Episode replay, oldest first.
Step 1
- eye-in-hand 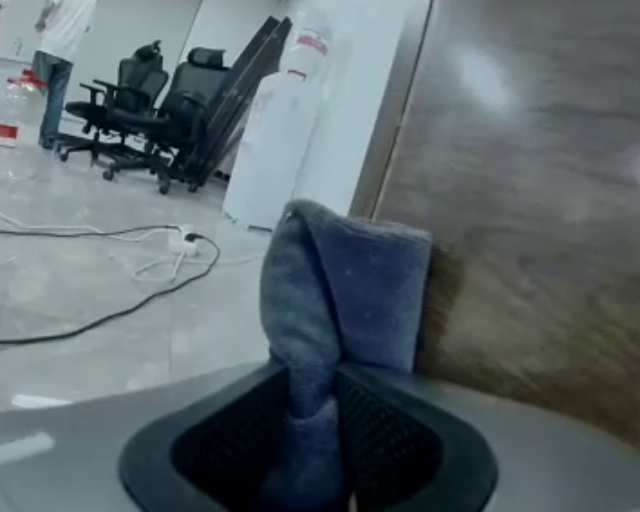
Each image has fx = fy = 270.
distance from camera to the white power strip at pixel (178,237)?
82.2 centimeters
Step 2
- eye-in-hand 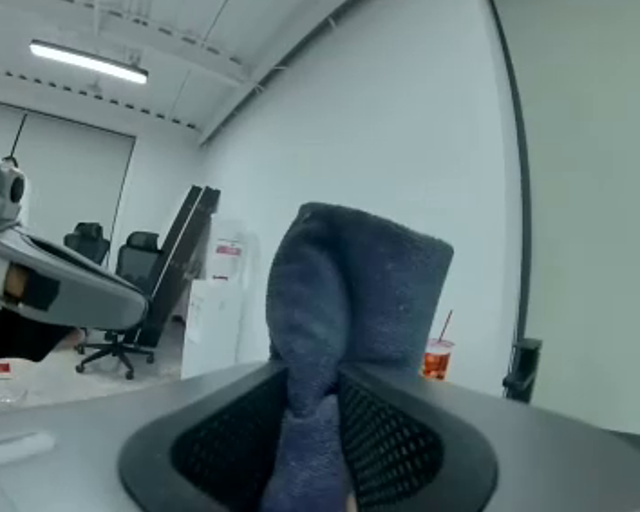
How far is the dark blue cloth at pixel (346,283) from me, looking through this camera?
11.3 centimeters
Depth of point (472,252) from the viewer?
73.6 centimeters
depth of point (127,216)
296.1 centimeters
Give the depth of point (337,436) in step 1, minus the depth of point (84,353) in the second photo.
-159.2 centimeters
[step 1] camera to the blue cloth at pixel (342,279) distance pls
10.7 centimeters
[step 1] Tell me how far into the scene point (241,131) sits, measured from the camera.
209.9 centimeters
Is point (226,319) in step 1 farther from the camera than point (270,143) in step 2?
no
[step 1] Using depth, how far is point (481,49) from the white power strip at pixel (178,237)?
91.3 centimeters
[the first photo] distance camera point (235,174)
137.2 centimeters
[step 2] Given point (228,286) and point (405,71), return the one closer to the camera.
point (405,71)
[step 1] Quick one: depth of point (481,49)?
7.5 centimeters
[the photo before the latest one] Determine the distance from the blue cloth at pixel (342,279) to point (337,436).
6.7 centimeters
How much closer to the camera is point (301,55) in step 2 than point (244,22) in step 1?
78.3 centimeters
